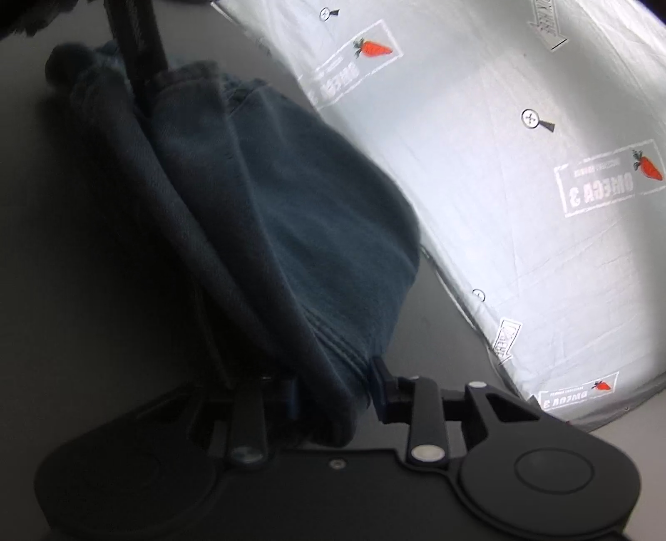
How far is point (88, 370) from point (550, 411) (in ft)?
2.83

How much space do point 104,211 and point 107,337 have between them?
2.64 inches

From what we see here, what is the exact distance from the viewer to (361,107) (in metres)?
0.45

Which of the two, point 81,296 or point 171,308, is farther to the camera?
point 171,308

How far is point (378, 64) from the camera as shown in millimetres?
398

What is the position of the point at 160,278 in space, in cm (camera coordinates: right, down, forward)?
(-9.2, -0.5, 14.0)

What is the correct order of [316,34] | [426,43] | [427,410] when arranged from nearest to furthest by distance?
[427,410] → [426,43] → [316,34]

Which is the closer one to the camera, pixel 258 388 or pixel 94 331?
pixel 258 388

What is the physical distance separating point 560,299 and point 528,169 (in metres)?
0.24

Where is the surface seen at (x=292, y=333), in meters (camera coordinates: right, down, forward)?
(-0.016, 0.015, 0.101)

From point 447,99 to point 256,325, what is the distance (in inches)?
17.59

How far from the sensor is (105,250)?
12.6 cm

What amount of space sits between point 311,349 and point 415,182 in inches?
17.39

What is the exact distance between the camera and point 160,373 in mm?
126

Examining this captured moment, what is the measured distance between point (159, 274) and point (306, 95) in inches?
19.63

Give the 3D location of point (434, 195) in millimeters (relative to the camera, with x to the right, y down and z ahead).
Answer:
(153, -152, 472)

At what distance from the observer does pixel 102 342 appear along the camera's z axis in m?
0.11

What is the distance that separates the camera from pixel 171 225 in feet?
0.28

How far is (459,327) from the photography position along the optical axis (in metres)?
0.51

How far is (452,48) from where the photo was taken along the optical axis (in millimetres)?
337

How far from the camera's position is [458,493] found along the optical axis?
4.4cm

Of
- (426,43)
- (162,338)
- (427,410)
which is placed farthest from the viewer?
(426,43)

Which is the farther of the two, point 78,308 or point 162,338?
point 162,338
